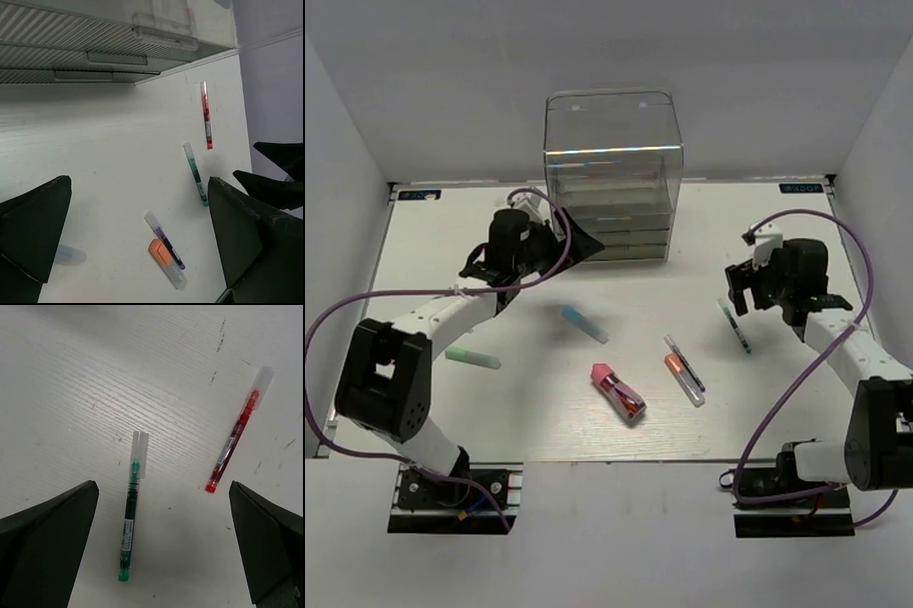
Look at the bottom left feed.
> How much approach distance remains between the fingertips and the red pen at (233, 441)?
[1] 6 cm [2] 9 cm
[2] 9 cm
> Right or left: which way to slide the gripper toward the red pen at (233, 441)?
[1] left [2] right
[2] right
> Tell me the sideways offset of the green pen at (129, 513) relative to the end effector.
[1] left 4 cm [2] right 4 cm
[1] left 4 cm
> How much farther forward along the approach axis is the green pen at (129, 513) than the fingertips?
[1] 1 cm [2] 6 cm [3] 12 cm [4] 3 cm
[4] 3 cm
